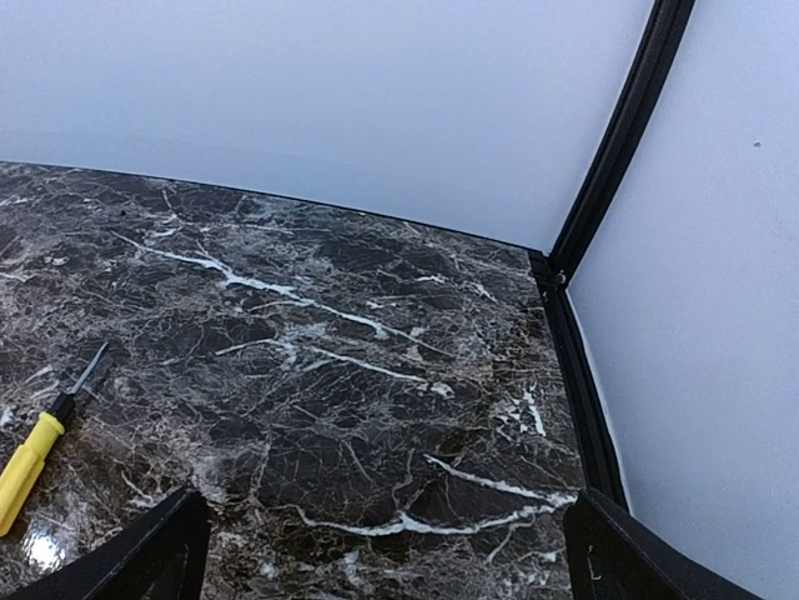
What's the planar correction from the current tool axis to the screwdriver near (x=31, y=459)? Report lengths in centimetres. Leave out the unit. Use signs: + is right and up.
-20.0, -6.7
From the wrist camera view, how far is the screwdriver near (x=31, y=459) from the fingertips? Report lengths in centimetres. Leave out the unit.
21.8
